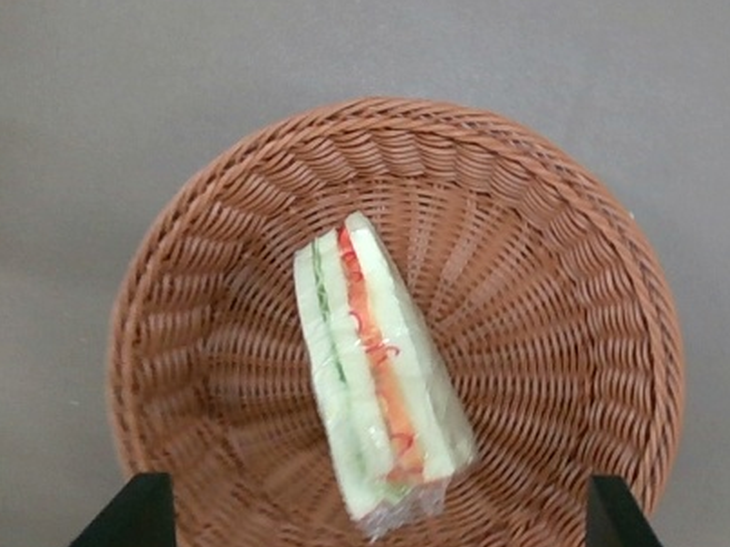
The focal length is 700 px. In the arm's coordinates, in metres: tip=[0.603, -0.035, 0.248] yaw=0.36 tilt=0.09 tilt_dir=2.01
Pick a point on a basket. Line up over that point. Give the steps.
Basket: pixel (531, 274)
Spot straight below the gripper: (411, 353)
Offset right in the picture ≈ 0.063 m
Offset up in the picture ≈ 0.026 m
Picture right, in the arm's axes = (cos(yaw), sin(yaw)) = (cos(0.36), sin(0.36)) = (0.936, 0.352)
Picture up, in the arm's axes = (-sin(yaw), cos(yaw)) = (-0.352, 0.936)
Move = offset right * picture right + offset up * picture up = 0.063 * (0.936, 0.352) + 0.026 * (-0.352, 0.936) = (0.050, 0.047) m
Goal = tip + move = (0.603, -0.035) + (0.050, 0.047) = (0.653, 0.012) m
Distance to move = sqrt(0.050^2 + 0.047^2) = 0.069 m
Lined up already (within 0.02 m)? 0.069 >= 0.02, so no
